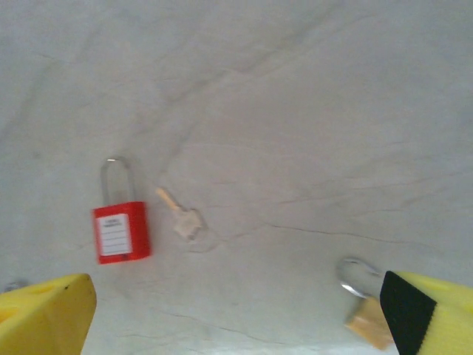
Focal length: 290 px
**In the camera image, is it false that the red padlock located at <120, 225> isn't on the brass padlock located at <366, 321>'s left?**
yes

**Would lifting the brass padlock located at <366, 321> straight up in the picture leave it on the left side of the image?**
no

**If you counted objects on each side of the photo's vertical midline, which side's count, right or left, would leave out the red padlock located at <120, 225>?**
right

